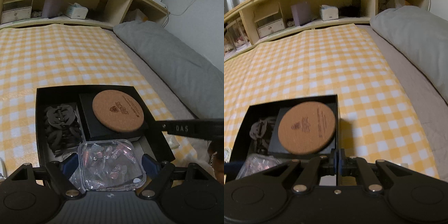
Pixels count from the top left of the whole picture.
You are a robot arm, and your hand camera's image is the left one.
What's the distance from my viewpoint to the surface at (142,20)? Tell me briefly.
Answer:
That's 76.5 centimetres.
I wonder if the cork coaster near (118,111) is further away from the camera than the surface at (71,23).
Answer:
No
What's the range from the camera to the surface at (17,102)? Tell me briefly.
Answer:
It's roughly 22.3 centimetres from the lens.
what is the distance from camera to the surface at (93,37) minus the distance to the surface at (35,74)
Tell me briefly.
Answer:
By about 23.4 centimetres.
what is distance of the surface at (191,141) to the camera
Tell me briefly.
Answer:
About 34.6 centimetres.
